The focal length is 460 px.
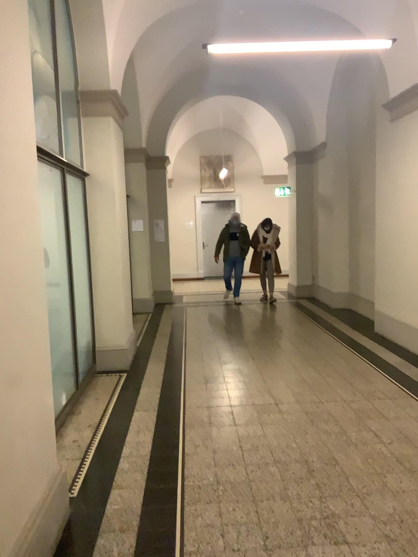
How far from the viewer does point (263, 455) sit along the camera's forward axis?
3.17 metres

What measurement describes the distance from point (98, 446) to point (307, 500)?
1.54 metres

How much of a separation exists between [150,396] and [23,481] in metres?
2.33

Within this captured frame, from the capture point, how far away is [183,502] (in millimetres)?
2656

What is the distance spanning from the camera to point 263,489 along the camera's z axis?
2.76 meters

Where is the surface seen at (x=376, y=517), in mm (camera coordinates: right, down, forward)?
(891, 1299, 2455)

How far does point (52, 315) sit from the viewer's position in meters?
3.84

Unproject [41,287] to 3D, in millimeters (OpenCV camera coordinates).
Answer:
(-768, 68, 2137)

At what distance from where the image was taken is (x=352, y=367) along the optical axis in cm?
486

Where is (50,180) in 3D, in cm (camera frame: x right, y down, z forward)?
(-129, -75, 378)

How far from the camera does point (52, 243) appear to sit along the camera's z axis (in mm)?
3797

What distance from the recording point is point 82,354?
15.9 feet

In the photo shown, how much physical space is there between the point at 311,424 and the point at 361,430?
37cm

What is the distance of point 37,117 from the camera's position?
12.4 feet

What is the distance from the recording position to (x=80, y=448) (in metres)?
3.32

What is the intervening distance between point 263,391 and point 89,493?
199cm

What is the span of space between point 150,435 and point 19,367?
175cm
